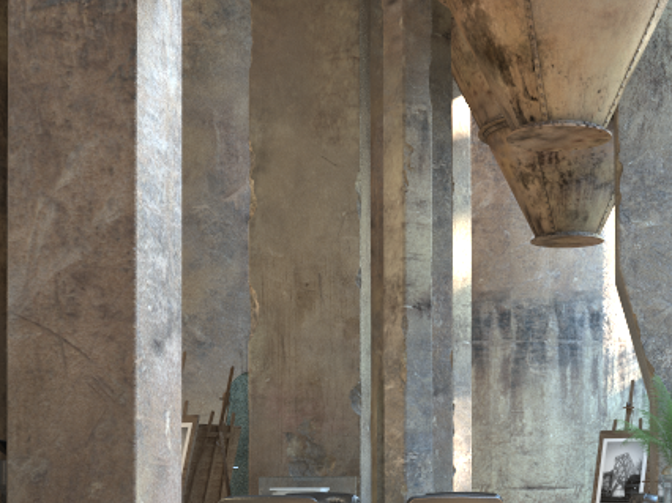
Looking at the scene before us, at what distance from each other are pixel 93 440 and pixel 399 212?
6500mm

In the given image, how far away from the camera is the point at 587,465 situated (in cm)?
1920

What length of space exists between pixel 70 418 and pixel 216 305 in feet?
46.8

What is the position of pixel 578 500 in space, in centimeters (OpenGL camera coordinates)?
(340, -348, -1909)

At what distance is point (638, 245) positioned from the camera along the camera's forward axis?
40.8ft

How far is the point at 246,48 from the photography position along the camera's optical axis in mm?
21488

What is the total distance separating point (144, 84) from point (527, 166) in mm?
9094

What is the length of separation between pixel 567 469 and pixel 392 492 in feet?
24.6

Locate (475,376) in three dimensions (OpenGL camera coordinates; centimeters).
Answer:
(197, -175, -1951)

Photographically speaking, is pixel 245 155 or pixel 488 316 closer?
pixel 488 316

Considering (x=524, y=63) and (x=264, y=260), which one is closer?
(x=524, y=63)

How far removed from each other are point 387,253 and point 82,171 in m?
6.27

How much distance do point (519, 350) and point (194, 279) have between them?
16.1 ft

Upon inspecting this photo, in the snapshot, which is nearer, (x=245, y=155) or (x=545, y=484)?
(x=545, y=484)

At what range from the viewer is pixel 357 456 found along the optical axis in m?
13.1

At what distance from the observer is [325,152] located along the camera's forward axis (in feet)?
44.7

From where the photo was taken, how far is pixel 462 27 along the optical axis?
36.7ft

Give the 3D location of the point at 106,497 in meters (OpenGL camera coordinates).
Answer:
(-1.05, -1.12, -6.30)

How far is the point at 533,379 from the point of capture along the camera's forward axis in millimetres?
19329

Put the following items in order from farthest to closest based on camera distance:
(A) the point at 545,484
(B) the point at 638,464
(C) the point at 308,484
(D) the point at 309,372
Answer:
(C) the point at 308,484
(A) the point at 545,484
(B) the point at 638,464
(D) the point at 309,372

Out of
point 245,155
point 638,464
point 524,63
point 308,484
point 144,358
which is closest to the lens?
point 144,358

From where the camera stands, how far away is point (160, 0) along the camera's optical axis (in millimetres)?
7018

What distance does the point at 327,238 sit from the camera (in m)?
13.5
